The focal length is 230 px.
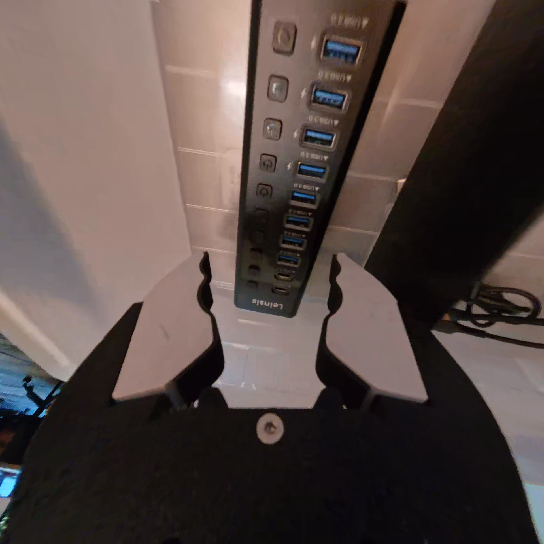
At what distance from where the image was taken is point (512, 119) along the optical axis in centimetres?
6.8

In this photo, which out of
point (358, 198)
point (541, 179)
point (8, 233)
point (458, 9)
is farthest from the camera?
point (8, 233)

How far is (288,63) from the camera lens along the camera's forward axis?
8.4 cm

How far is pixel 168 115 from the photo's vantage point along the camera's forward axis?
4.76 inches

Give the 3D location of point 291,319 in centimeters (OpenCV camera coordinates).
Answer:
(1.8, 4.5, 21.3)

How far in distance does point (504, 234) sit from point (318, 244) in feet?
0.265

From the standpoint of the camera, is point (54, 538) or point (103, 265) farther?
point (103, 265)

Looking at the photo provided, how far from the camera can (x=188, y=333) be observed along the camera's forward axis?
0.075 metres

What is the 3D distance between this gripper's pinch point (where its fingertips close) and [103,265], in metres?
0.160

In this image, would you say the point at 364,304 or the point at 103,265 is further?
the point at 103,265

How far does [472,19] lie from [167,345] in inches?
6.45

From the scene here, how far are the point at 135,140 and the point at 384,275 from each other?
0.163 m

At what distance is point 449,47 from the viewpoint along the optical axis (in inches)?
3.67

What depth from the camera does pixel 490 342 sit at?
187mm

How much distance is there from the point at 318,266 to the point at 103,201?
160mm

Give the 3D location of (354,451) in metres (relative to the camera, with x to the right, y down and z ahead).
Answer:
(0.016, 0.036, 0.046)

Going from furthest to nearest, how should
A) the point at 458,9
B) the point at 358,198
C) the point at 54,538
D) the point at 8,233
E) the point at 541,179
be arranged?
1. the point at 8,233
2. the point at 358,198
3. the point at 458,9
4. the point at 541,179
5. the point at 54,538

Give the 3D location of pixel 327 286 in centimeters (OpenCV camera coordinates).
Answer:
(4.5, 1.1, 18.5)

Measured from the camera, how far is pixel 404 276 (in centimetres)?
11.0

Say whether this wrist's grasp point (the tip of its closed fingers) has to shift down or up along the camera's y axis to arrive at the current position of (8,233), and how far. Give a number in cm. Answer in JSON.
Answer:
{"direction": "up", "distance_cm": 2.1}

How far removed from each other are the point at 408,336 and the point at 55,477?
0.094 m

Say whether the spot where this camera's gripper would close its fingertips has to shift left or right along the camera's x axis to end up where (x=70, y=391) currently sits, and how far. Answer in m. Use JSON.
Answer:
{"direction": "left", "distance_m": 0.052}

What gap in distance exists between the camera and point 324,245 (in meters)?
0.160

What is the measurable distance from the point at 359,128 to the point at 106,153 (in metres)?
0.143

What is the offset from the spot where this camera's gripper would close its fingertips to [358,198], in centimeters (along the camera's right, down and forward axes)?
(5.2, -3.3, -0.7)

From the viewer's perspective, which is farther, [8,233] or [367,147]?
[8,233]

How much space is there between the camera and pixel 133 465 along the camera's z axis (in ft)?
0.143
